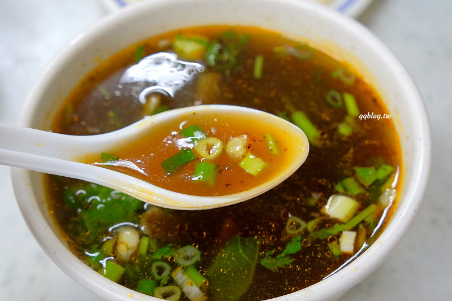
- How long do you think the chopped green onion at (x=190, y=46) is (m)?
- about 0.013m
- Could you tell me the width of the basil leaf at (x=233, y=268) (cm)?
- about 1.4cm
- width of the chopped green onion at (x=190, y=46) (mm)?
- about 9mm
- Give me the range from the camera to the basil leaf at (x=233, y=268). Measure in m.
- about 0.213m
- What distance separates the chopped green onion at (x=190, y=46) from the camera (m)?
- about 0.250m
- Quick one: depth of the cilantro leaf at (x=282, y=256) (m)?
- about 0.214m
